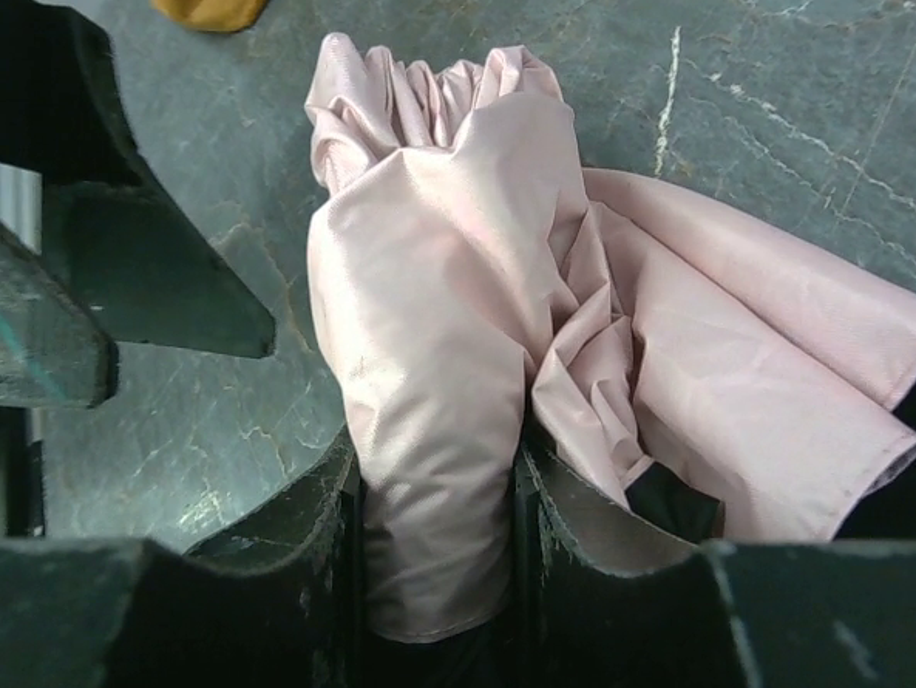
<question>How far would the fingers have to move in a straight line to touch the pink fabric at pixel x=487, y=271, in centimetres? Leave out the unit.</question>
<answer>5.0</answer>
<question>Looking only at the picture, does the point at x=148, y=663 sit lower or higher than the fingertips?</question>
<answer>lower</answer>
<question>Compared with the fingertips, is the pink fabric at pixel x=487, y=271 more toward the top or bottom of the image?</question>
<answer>top</answer>
